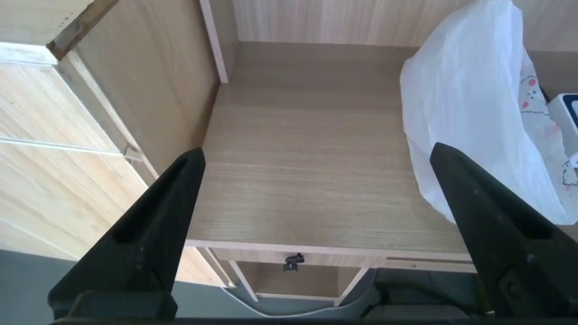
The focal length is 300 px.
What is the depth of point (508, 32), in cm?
34.5
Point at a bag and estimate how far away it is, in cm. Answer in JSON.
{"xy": [479, 117], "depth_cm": 35.2}
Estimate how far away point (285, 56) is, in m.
0.62
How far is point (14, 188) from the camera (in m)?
0.48
